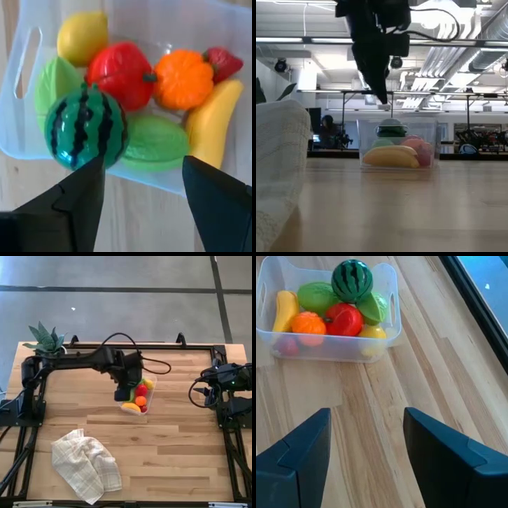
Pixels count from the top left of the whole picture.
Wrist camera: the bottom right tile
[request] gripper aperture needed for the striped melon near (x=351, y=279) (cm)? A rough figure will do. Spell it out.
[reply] six centimetres
